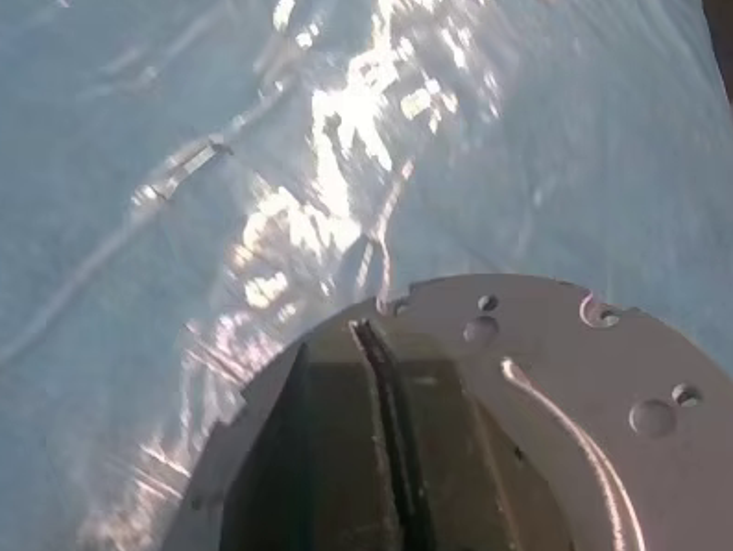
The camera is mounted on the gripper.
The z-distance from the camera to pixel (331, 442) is 68 mm.
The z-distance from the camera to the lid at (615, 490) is 105 mm.
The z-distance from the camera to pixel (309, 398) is 73 mm.
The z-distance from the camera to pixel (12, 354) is 155 mm.
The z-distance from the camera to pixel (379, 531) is 61 mm.
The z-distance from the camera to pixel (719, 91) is 597 mm.
